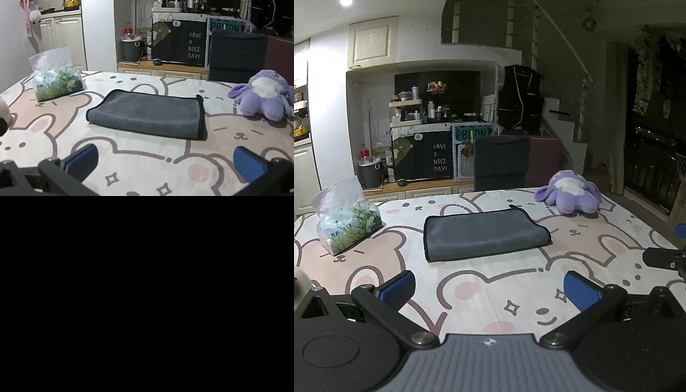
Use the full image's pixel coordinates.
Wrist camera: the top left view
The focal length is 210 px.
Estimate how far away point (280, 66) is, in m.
1.818
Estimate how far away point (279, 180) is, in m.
0.069
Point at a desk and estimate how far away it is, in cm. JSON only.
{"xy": [166, 169], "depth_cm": 40.5}
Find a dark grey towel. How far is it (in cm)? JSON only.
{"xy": [147, 113], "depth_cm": 56.3}
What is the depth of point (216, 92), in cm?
70.8
